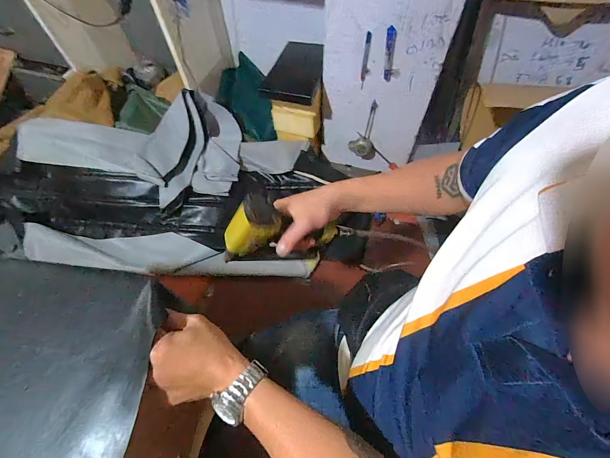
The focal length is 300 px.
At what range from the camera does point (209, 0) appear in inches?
38.46

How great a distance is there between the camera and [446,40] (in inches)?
28.39

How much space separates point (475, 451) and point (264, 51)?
126.4 centimetres

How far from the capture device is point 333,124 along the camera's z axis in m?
1.016

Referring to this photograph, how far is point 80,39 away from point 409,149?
124.1 cm

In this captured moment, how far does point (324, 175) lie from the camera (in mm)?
1091

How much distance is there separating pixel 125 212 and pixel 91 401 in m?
0.808

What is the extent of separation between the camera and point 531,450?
0.615ft

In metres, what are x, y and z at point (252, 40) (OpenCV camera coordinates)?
(-0.192, -0.690, 1.101)

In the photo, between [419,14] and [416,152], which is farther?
[416,152]

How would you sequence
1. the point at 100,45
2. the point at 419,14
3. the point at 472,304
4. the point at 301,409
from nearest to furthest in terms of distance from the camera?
the point at 472,304 < the point at 301,409 < the point at 419,14 < the point at 100,45

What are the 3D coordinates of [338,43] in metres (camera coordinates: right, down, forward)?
(0.090, -0.505, 0.817)

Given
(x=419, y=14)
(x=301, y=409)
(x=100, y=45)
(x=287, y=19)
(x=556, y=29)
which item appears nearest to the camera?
(x=301, y=409)

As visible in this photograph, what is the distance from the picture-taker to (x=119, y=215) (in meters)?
0.996

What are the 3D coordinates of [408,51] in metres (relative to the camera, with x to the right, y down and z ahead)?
(0.266, -0.453, 0.768)

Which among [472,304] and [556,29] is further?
[556,29]

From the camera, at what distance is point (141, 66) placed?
4.116 ft

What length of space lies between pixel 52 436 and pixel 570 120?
0.553 meters

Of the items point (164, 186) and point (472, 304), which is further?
point (164, 186)

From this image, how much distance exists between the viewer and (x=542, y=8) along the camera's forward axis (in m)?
0.702

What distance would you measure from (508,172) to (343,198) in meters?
0.227

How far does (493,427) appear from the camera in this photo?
0.218m

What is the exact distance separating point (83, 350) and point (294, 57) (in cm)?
102.8
